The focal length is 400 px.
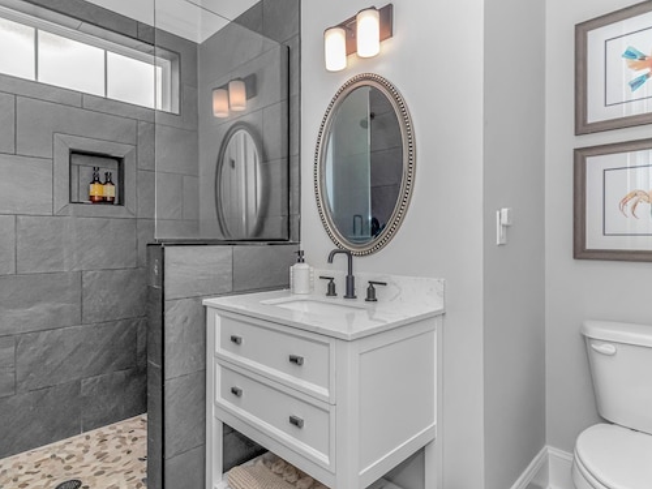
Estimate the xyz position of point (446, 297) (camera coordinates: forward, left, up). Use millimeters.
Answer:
(1603, -455, -203)

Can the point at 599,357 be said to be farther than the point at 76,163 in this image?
No

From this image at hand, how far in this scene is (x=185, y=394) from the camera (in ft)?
5.54

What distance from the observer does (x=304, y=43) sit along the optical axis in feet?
6.97

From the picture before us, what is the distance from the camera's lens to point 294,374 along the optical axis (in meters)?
1.38

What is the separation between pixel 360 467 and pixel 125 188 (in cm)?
207

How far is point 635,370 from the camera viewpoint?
1679 mm

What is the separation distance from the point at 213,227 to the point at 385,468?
1378 millimetres

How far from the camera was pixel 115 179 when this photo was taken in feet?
7.97

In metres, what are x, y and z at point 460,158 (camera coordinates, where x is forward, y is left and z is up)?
(1.56, -0.50, 0.32)

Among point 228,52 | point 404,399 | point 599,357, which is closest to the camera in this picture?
point 404,399

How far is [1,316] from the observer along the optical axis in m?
1.98

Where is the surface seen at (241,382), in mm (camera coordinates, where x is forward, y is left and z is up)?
(1577, 334, -541)

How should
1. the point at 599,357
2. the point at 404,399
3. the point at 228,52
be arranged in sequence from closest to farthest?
the point at 404,399 → the point at 599,357 → the point at 228,52

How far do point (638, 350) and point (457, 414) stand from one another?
2.43ft

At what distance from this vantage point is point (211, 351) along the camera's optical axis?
5.60 feet

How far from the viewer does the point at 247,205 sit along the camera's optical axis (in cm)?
222

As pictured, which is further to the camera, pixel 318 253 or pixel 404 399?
pixel 318 253

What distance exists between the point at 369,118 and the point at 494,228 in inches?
28.2

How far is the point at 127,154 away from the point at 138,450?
1.73 metres

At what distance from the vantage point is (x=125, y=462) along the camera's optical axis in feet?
6.73

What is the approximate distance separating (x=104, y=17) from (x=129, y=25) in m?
0.15

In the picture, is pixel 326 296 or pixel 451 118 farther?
pixel 326 296
